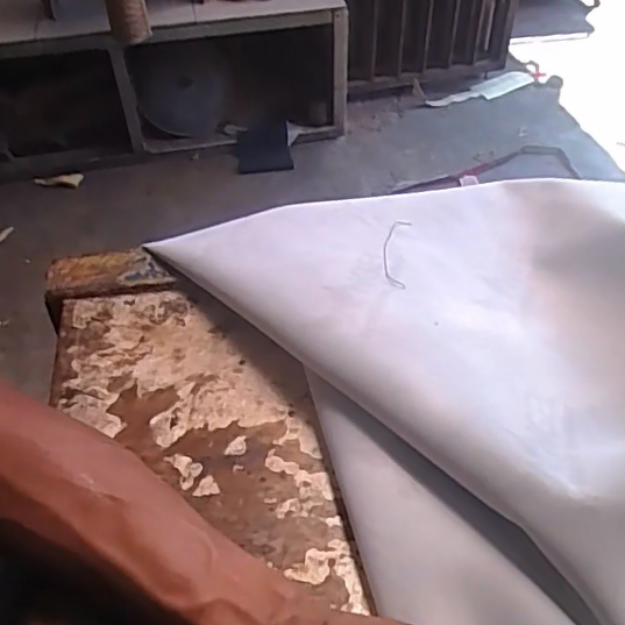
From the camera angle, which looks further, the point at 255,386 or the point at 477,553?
the point at 255,386

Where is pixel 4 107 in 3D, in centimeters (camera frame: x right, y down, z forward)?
(-79.7, -53.0, 165.9)

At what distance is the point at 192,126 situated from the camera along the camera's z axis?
181.1 centimetres

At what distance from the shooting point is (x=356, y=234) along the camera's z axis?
54.3 cm

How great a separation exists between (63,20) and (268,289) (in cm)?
133.7

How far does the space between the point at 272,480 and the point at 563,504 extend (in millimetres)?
181

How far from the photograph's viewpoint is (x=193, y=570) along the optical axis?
34.0 cm

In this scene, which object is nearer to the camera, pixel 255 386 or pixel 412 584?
pixel 412 584

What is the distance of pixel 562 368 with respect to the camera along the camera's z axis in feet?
1.545

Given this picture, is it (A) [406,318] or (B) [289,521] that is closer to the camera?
(B) [289,521]

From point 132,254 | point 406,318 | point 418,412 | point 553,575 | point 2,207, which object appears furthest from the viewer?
point 2,207

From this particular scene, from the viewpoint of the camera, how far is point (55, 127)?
1.694m

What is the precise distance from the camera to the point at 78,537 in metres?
0.345

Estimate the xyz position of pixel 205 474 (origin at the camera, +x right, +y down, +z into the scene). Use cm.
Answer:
(-7.0, 10.6, 43.2)

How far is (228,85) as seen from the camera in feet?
5.613

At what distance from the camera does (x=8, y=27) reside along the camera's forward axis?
58.83 inches

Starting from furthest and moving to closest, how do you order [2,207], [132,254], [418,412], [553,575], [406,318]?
[2,207] > [132,254] > [406,318] > [418,412] > [553,575]

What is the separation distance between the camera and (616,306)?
1.651ft

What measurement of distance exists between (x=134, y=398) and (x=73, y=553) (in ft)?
0.464

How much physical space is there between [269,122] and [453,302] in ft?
4.730

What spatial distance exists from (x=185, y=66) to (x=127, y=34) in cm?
20.6

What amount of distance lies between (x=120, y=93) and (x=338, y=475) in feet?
4.764

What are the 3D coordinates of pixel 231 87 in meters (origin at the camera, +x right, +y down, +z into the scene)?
(-0.220, -0.607, 1.722)
